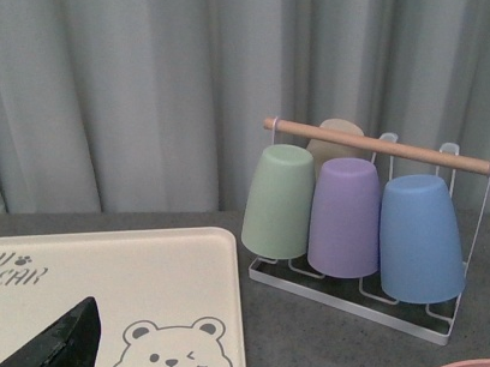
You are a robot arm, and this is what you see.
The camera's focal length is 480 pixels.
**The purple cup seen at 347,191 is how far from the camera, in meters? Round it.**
0.44 m

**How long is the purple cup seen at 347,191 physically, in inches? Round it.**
5 in

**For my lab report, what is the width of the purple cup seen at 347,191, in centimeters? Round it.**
6 cm

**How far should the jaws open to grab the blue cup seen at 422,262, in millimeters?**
68 mm

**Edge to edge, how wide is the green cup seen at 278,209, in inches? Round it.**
3 in

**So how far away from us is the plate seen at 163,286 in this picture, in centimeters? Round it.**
55 cm

